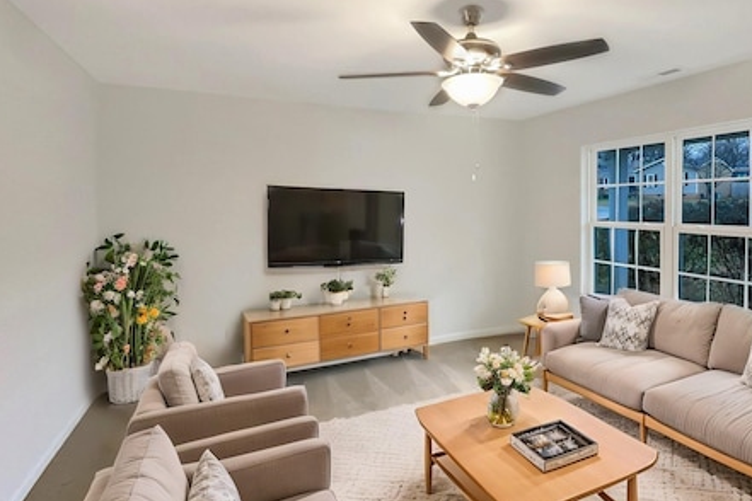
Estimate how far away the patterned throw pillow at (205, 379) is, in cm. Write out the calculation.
Endpoints: (198, 356), (212, 401)
Physical size ≈ 23.9 cm
Size in the image = √((212 - 198)² + (401 - 356)²) = 47 px
Focal length ≈ 450 px
Distance from the camera = focal length × physical size / size in the image = 450 × 23.9 / 47 = 228.8 cm
